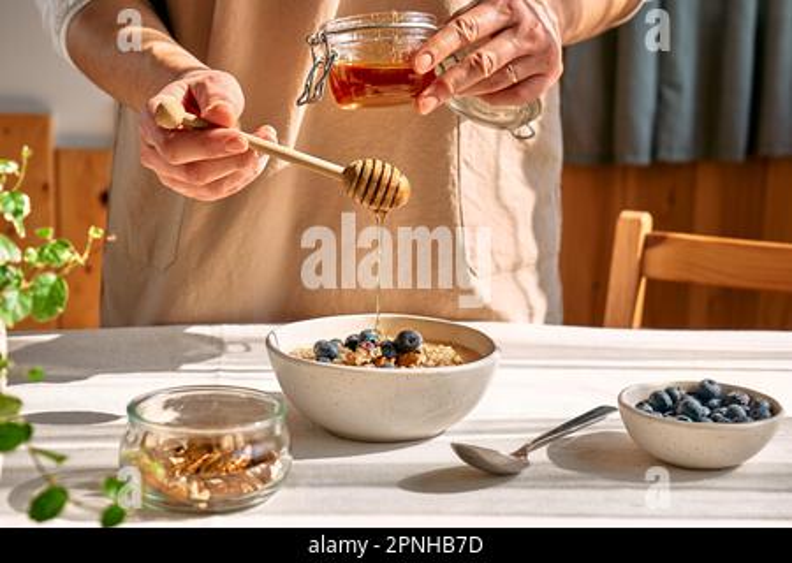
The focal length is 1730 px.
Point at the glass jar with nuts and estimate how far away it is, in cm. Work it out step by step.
Position in the image: (206, 447)
Edges: (122, 449), (287, 446)
Apparent size = sqrt((287 - 122)^2 + (449 - 446)^2) = 165 px
Physical size: about 9.1 cm
Distance from the camera = focal length * physical size / apparent size = 1730 * 9.1 / 165 = 95.4 cm
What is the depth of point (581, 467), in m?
1.037
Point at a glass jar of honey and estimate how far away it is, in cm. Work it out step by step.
Position in the image: (389, 69)
Edges: (308, 41), (539, 115)
Apparent size = sqrt((539 - 308)^2 + (115 - 41)^2) = 243 px
Physical size: about 17.1 cm
Distance from the camera = focal length * physical size / apparent size = 1730 * 17.1 / 243 = 121.7 cm
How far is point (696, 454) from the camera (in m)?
1.025
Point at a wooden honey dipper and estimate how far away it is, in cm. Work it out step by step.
Position in the image: (354, 176)
Edges: (157, 109), (409, 196)
Apparent size = sqrt((409 - 157)^2 + (196 - 109)^2) = 267 px
Physical size: about 17.3 cm
Distance from the camera = focal length * physical size / apparent size = 1730 * 17.3 / 267 = 112.1 cm
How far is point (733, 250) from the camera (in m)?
1.486
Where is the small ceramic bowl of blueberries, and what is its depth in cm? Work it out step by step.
Position in the image: (699, 423)
Edges: (622, 417), (777, 428)
Apparent size = sqrt((777 - 622)^2 + (428 - 417)^2) = 155 px
Physical size: about 9.3 cm
Distance from the camera = focal length * physical size / apparent size = 1730 * 9.3 / 155 = 103.8 cm
